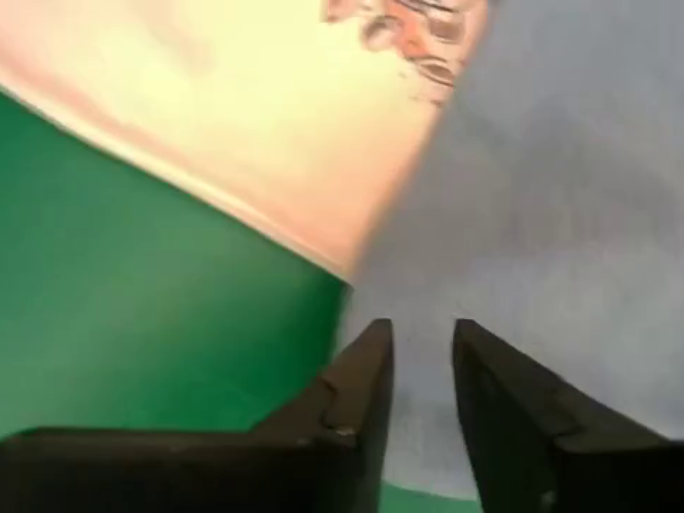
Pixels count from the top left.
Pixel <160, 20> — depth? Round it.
Approx. 17cm
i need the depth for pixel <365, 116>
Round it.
Approx. 18cm
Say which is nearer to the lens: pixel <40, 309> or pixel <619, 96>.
Pixel <40, 309>
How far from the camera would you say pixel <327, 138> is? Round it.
Approx. 18cm
